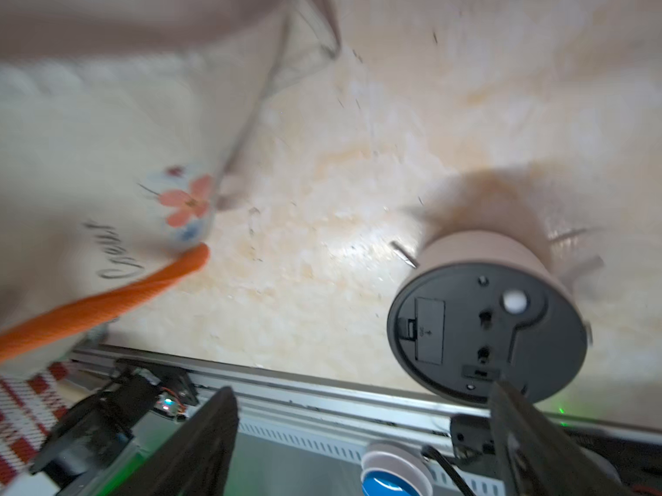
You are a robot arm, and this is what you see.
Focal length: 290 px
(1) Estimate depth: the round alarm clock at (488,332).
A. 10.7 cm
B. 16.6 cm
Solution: B
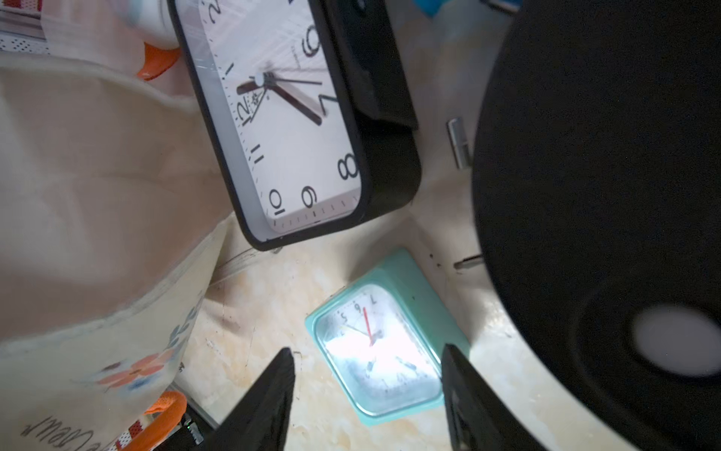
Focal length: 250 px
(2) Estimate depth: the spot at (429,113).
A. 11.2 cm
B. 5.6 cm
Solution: A
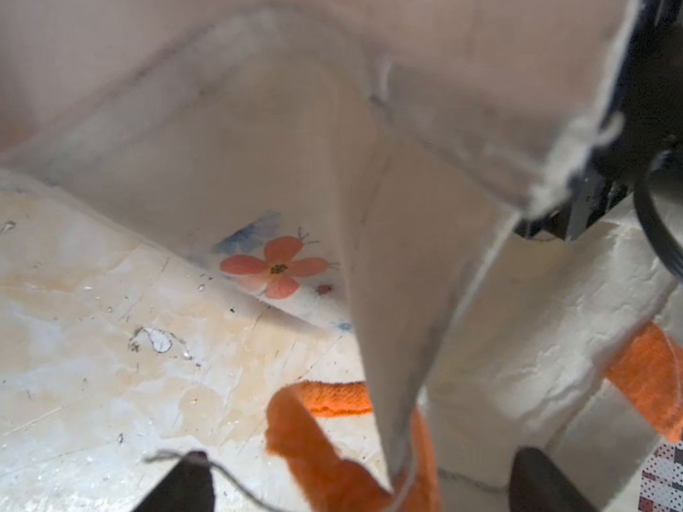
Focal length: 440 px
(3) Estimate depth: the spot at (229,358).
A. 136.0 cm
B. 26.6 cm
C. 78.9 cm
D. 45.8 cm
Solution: B
